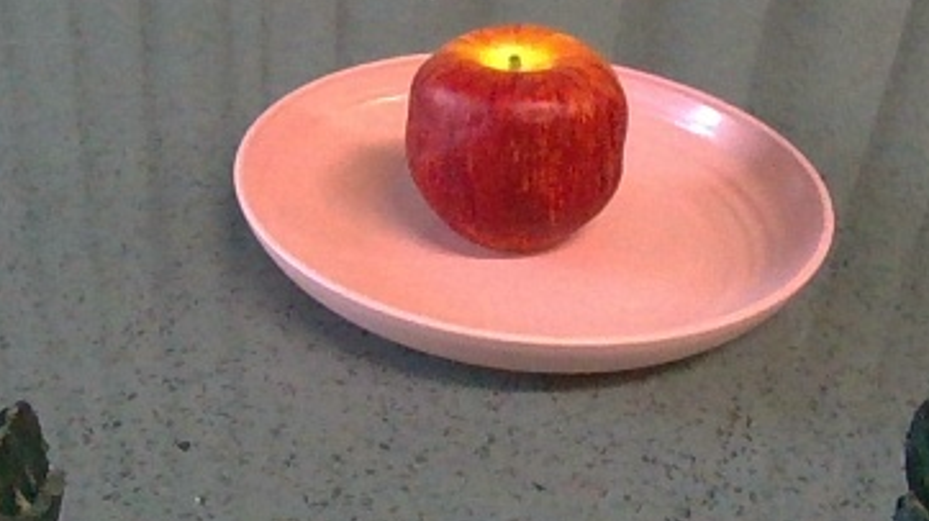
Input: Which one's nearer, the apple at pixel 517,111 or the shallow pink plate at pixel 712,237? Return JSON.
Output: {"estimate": "apple"}
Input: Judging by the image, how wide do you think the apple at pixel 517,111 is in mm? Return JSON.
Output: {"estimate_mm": 68}
